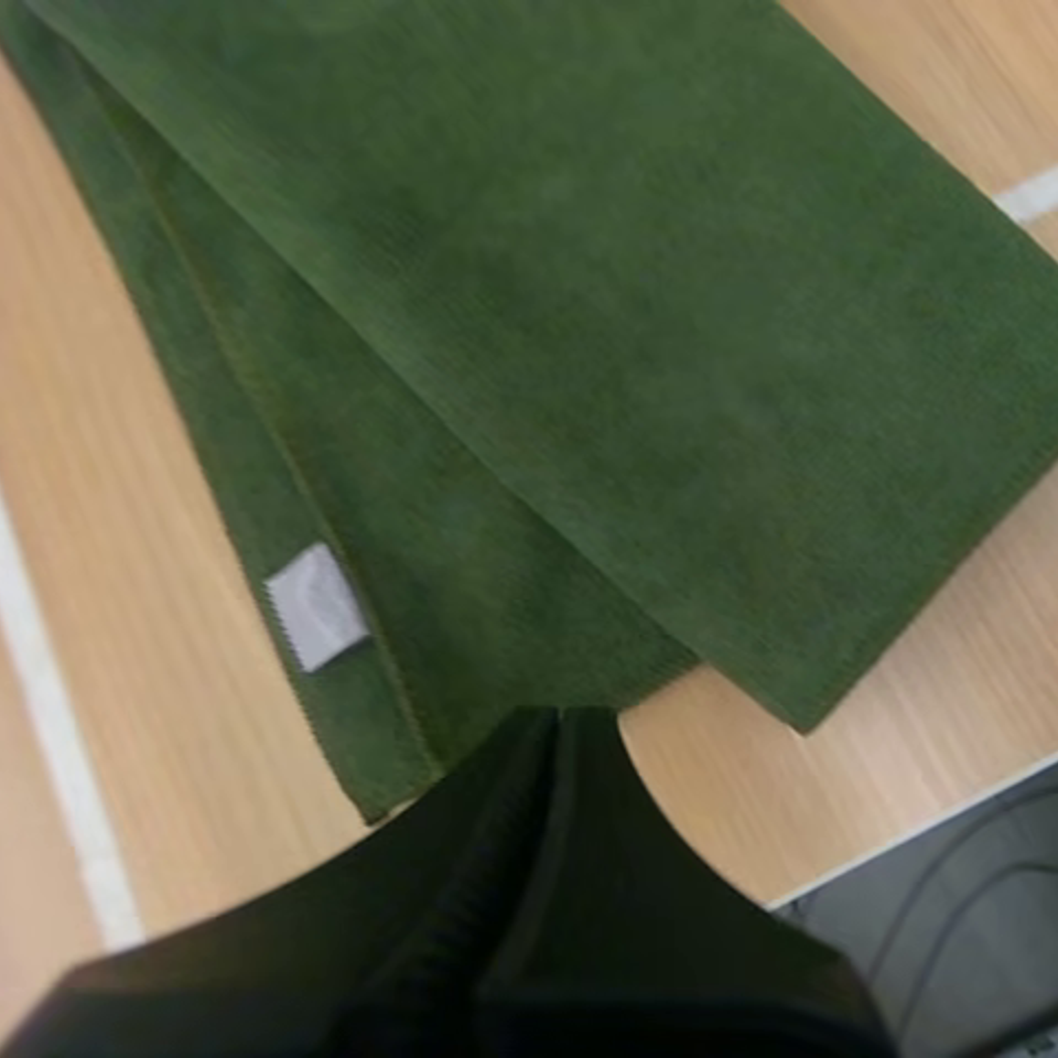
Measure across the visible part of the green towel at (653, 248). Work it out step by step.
Actual size ≈ 23.8 cm
Opposite edges: (201, 456), (908, 132)
Size in the image = √((908 - 201)² + (456 - 132)²) = 778 px
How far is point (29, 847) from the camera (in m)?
0.264
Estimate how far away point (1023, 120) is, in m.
0.283
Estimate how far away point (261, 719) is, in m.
0.264
